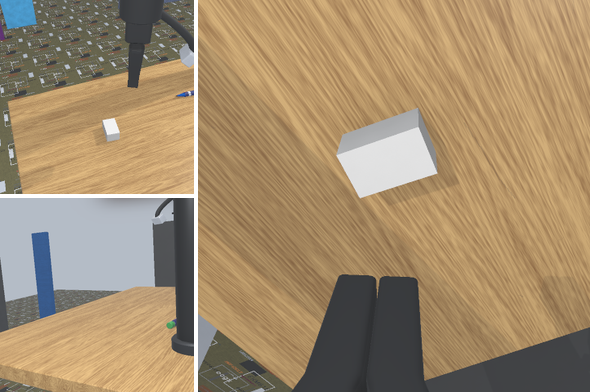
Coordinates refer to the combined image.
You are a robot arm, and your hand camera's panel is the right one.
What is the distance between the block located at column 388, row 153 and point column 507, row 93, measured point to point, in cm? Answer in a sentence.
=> The vector from the block located at column 388, row 153 to point column 507, row 93 has a length of 8.3 centimeters.
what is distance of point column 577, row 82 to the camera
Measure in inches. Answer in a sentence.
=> The distance from the camera to point column 577, row 82 is 10.1 inches.
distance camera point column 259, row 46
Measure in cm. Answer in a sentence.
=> The camera sees point column 259, row 46 at a depth of 25.4 centimeters.
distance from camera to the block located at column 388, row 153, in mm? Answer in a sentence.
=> Measured from the camera, the block located at column 388, row 153 is 259 millimeters away.
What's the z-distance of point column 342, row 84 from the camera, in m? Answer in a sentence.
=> The camera sees point column 342, row 84 at a depth of 0.265 meters.
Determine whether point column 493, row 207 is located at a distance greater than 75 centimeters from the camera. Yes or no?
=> No.
